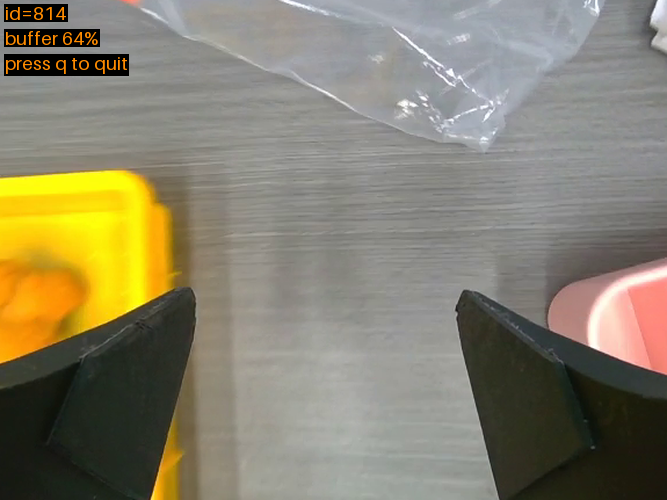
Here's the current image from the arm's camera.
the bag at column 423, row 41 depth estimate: 31 cm
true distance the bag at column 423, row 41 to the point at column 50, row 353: 30 cm
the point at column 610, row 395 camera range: 7 cm
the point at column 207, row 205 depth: 32 cm
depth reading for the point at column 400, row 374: 31 cm
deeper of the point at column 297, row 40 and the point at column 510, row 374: the point at column 297, row 40
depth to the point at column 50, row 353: 9 cm
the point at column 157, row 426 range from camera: 12 cm
